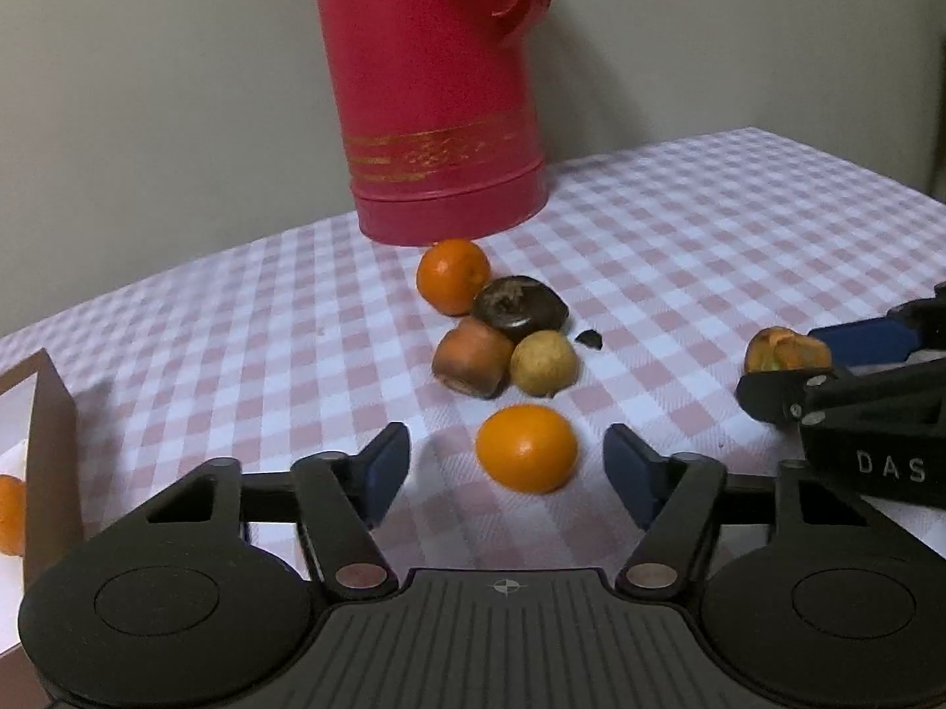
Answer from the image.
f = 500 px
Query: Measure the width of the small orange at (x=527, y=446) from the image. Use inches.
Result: About 1.3 in.
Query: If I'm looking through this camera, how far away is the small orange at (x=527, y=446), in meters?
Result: About 0.151 m.
